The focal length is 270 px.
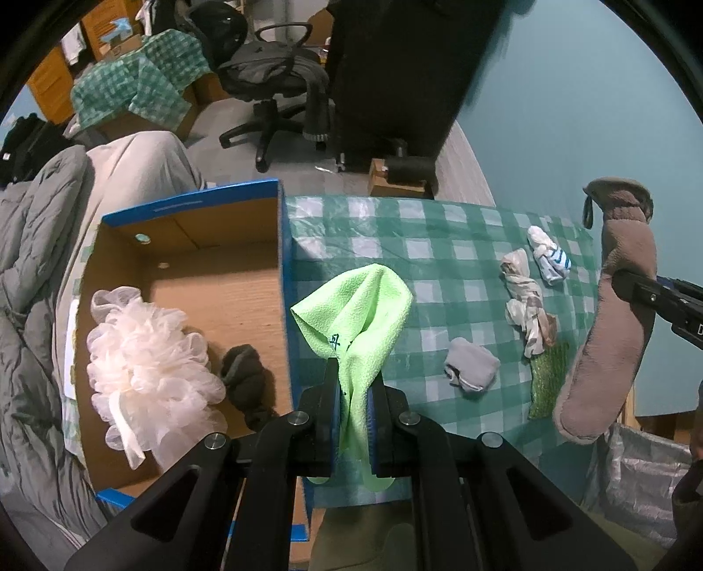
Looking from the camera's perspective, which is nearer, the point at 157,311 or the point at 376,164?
the point at 157,311

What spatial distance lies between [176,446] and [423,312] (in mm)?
296

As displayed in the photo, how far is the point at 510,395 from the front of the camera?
0.952 ft

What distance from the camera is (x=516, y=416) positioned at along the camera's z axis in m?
0.28

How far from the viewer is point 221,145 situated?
1260mm

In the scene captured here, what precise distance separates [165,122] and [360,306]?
160.6 centimetres

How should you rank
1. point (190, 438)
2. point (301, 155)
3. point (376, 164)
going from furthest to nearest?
point (301, 155) > point (376, 164) > point (190, 438)

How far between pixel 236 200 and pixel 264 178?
1127 millimetres

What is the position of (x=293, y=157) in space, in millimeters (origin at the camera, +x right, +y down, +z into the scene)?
(-295, -723, 1256)

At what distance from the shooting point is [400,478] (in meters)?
0.25

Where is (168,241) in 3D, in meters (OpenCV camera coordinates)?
(-0.227, -0.067, 0.278)

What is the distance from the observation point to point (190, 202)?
0.22 metres

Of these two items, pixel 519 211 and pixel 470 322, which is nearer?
pixel 470 322

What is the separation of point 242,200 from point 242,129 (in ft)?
4.37

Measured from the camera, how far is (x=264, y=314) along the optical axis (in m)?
0.30

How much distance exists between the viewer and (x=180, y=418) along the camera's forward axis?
176 mm

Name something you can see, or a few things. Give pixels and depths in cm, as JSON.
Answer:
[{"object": "checked desk", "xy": [439, 245], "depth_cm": 34.6}, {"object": "lime-green cloth", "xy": [356, 312], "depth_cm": 11.4}, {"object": "white bath pouf", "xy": [145, 364], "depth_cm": 16.9}, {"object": "blue-edged cardboard box", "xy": [283, 281], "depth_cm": 20.0}]

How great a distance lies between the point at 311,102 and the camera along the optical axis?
939 mm
